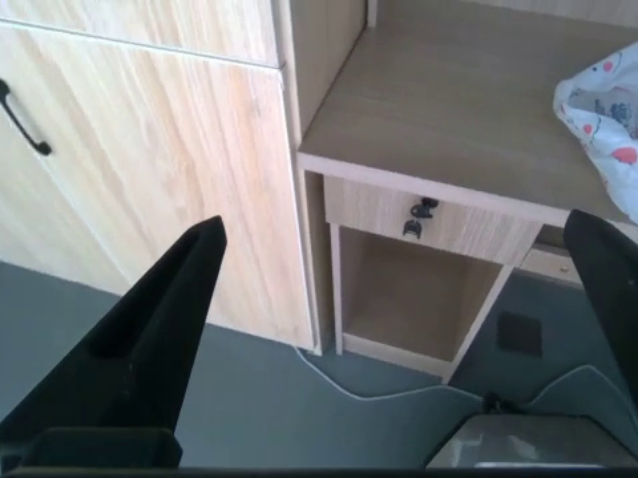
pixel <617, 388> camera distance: 99.9 centimeters.
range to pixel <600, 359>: 104.2 centimeters.
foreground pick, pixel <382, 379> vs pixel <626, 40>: Pixel <626, 40>.
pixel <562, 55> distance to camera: 66.8 centimeters.
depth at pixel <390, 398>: 105.2 centimeters.
